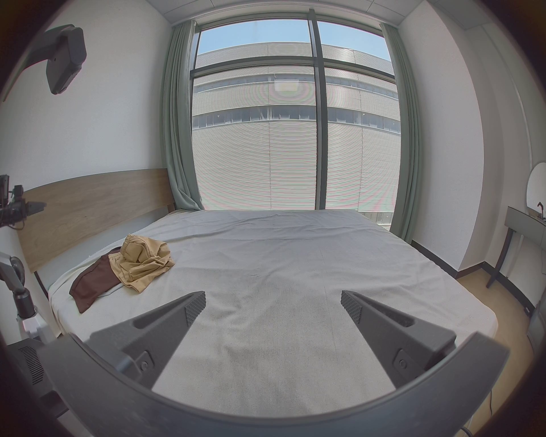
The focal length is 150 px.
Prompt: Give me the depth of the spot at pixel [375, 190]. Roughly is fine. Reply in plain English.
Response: Close to 1396 mm.

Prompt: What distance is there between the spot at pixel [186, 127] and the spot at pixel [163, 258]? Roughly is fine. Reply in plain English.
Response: ~1341 mm

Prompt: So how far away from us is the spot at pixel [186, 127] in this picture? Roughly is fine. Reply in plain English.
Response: The spot at pixel [186, 127] sits about 1204 mm away.

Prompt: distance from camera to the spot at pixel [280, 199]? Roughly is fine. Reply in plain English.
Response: I'd estimate 1568 mm.

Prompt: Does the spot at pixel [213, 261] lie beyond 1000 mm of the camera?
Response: no

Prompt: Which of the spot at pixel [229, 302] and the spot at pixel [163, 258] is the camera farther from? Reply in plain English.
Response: Probably the spot at pixel [163, 258].

